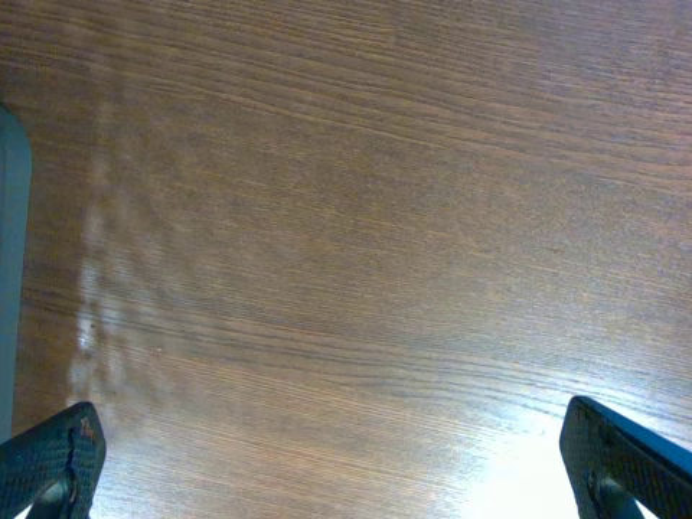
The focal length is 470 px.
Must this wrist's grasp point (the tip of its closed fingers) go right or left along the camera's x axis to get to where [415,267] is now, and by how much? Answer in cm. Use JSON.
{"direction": "right", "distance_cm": 4.9}

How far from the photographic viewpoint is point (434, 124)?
290mm

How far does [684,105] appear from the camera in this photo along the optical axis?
0.912 feet

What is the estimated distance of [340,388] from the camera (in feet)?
1.080

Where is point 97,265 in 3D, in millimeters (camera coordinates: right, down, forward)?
(-175, 5, 324)

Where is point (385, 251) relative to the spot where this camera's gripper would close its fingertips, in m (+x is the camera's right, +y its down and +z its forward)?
(0.029, -0.039, 0.213)

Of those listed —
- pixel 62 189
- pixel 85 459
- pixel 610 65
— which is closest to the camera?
pixel 85 459

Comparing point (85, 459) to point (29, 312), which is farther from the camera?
point (29, 312)

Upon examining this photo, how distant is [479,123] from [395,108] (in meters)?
0.052

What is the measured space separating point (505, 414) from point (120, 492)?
29.9 cm

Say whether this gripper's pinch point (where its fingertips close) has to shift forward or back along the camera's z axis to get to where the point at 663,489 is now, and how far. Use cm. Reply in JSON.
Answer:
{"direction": "back", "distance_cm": 2.7}

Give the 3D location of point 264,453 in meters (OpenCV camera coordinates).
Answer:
(-0.060, 0.143, 0.344)

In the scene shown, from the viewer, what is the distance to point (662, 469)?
7.0 cm

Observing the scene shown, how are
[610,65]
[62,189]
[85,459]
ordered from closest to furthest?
[85,459] < [610,65] < [62,189]

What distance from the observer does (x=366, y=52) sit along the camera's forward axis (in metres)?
0.284

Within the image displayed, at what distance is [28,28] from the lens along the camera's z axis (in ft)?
0.969

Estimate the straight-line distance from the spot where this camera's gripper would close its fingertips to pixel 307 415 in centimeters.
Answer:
25.3

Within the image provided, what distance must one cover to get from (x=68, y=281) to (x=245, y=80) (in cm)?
19.0

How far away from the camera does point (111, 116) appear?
0.303m

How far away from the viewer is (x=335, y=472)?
34.2 cm

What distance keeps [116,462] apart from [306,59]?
0.325 metres

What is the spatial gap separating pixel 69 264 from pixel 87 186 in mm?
58

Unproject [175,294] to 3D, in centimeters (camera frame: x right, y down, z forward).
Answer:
(-11.9, 2.5, 32.4)

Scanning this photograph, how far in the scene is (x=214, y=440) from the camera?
1.129 feet

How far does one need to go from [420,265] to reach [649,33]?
0.619 feet

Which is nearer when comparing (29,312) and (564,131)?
(564,131)

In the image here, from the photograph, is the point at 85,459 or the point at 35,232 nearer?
the point at 85,459
